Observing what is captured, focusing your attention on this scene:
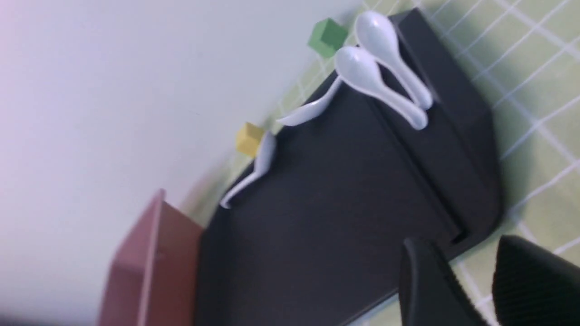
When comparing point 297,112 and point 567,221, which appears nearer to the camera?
point 567,221

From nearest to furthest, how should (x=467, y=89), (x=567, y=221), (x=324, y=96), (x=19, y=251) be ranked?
(x=567, y=221) < (x=467, y=89) < (x=324, y=96) < (x=19, y=251)

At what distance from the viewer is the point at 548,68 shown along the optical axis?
0.27 metres

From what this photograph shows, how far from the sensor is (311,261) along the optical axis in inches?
15.66

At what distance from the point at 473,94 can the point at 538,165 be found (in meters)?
0.07

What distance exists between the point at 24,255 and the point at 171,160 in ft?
1.18

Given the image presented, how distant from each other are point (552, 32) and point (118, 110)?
54.2 centimetres

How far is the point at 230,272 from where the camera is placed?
1.755 ft

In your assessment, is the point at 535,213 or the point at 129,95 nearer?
the point at 535,213

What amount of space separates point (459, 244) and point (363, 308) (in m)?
0.10

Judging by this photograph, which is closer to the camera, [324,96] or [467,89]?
[467,89]

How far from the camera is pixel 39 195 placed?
0.68 meters

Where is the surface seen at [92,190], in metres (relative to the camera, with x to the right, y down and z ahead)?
(-0.334, 0.042, 0.696)

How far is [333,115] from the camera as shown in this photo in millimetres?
456

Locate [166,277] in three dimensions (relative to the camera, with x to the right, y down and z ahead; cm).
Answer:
(-16.8, 15.3, 56.1)

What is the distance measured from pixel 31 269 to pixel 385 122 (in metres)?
0.76

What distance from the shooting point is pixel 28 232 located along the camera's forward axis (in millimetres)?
734

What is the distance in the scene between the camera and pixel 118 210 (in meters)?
0.73

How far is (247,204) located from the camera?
562mm

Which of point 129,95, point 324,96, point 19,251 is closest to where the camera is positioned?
point 324,96

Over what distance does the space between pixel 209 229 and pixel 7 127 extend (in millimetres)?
328

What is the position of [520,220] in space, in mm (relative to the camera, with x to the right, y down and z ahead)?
(139, 33, 249)

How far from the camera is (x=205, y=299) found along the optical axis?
1.898 feet
